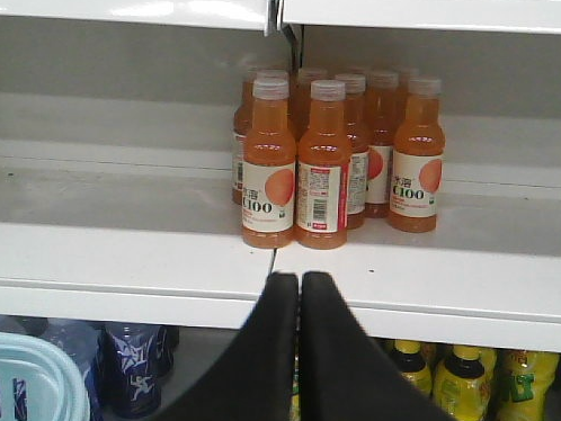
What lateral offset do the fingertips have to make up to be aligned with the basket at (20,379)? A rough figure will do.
Left by 17 centimeters
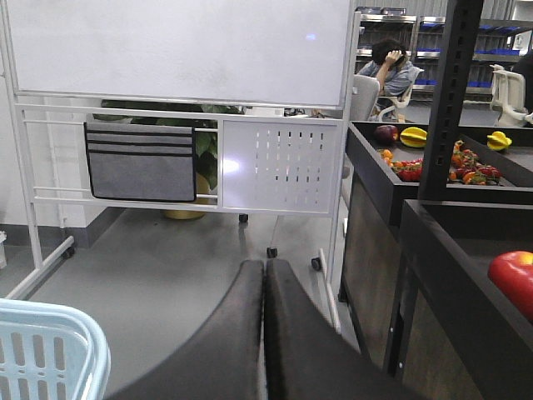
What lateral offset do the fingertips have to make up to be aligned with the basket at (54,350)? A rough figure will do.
Left by 16 centimeters
